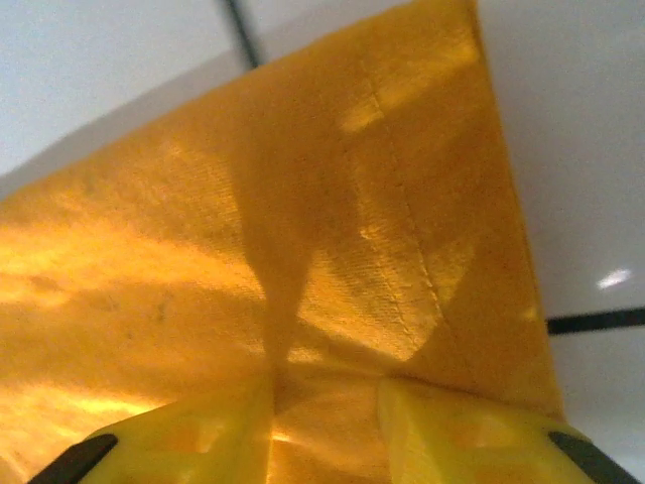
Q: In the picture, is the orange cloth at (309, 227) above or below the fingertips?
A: Above.
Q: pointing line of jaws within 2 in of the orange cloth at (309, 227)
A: Yes.
